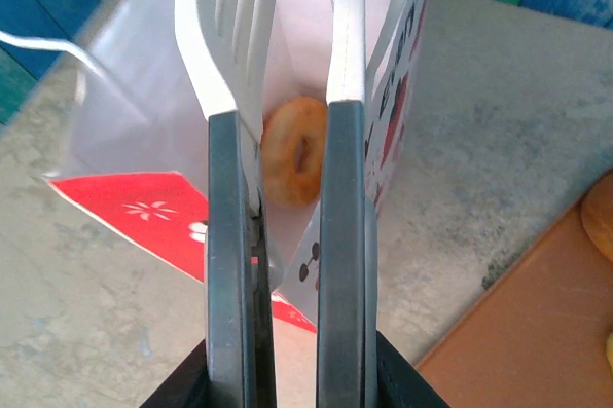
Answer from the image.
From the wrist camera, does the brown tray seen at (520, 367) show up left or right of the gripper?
Right, as far as I can tell.
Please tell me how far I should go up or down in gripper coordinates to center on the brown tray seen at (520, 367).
It's 0.195 meters down in the gripper's frame.
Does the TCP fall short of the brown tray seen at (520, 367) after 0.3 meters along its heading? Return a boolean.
false
